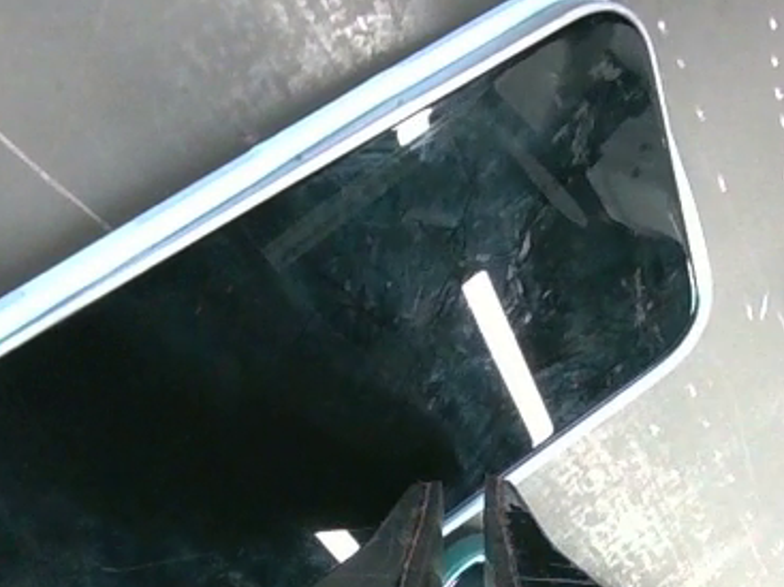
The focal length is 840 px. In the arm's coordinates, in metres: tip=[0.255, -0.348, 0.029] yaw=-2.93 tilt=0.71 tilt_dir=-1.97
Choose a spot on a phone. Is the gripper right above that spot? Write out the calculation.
Phone: pixel (426, 284)
Where the gripper would land: (447, 491)
Offset right in the image ≈ -0.005 m
Offset up in the image ≈ 0.039 m
Image right, in the arm's axes = (cos(yaw), sin(yaw)) = (cos(-2.93), sin(-2.93)) = (-0.978, -0.210)
Image up, in the arm's axes = (-sin(yaw), cos(yaw)) = (0.210, -0.978)
Move = offset right × image right + offset up × image up = -0.005 × (-0.978, -0.210) + 0.039 × (0.210, -0.978) = (0.013, -0.037) m
Goal = tip + move = (0.255, -0.348) + (0.013, -0.037) = (0.268, -0.385) m
Length of the move = √(0.013² + (-0.037)²) = 0.039 m
Lined up (within 0.02 m)? 0.039 ≥ 0.02, so no
